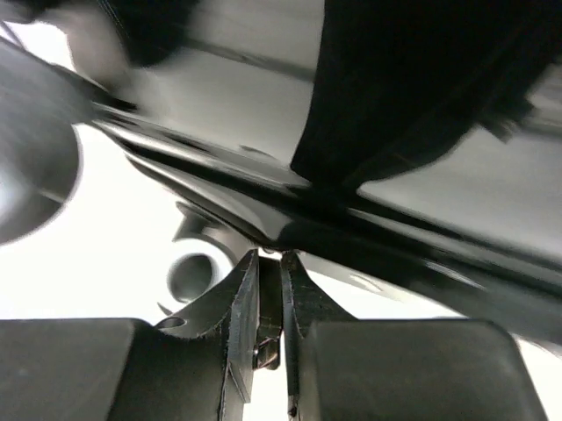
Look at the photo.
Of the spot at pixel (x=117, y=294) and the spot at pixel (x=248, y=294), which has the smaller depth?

The spot at pixel (x=248, y=294).

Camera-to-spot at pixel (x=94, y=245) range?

0.281 m.

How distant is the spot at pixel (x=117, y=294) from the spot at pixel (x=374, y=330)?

0.270 m.

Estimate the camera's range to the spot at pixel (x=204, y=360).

0.049 m.

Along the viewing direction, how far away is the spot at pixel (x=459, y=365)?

0.031 m.

